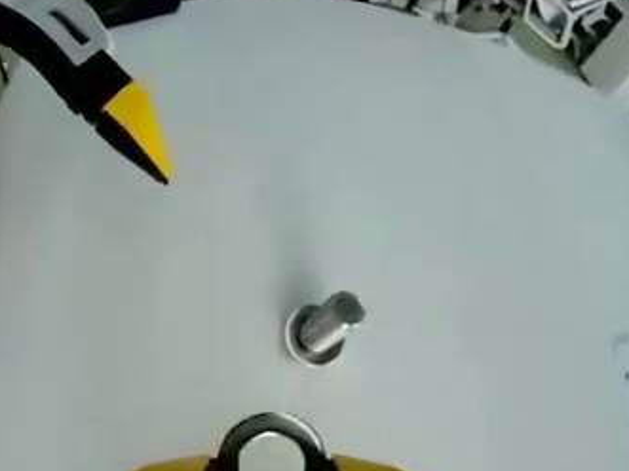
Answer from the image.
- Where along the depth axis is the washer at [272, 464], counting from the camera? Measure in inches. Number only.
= 7.7
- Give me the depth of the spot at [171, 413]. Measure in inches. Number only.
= 7.6
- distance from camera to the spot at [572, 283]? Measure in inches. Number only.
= 13.0
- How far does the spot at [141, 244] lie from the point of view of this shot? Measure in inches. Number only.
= 9.2
